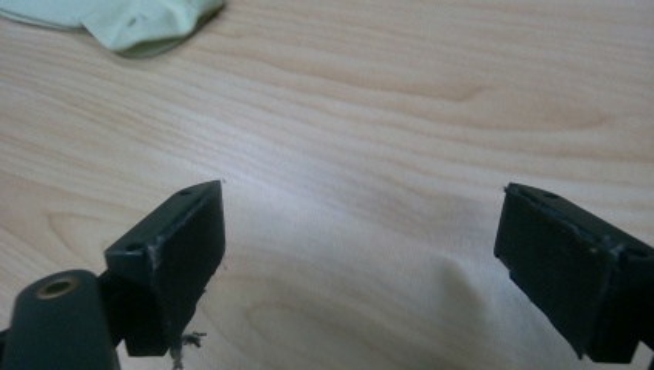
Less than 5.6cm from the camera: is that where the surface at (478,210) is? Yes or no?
no
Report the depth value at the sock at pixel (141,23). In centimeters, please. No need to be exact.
19cm
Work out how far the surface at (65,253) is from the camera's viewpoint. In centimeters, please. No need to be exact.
13cm
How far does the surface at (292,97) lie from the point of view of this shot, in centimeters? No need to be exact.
16cm
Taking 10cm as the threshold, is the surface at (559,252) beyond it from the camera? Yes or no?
no
